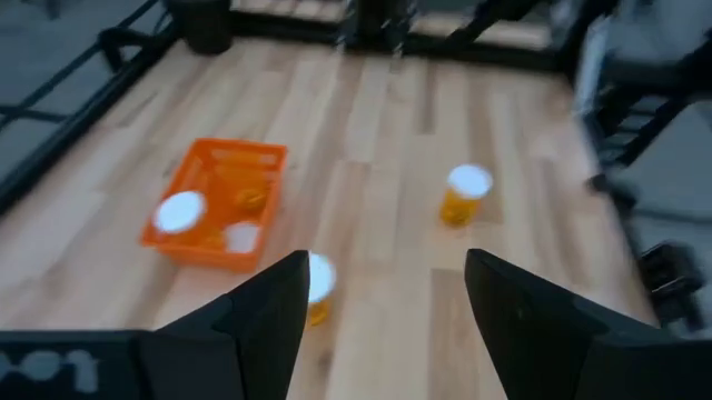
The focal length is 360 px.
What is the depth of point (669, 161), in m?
1.79
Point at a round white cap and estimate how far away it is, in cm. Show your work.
Position in the image: (323, 273)
Endpoints: (321, 299), (322, 256)
Apparent size = √((322 − 321)² + (299 − 256)²) = 43 px
Real size ≈ 3.9 cm
Distance from the camera = focal length × real size / apparent size = 360 × 3.9 / 43 = 32.7 cm
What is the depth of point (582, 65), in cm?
59.7
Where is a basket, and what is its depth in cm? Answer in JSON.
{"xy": [228, 166], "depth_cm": 43.9}
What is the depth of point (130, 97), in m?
0.56
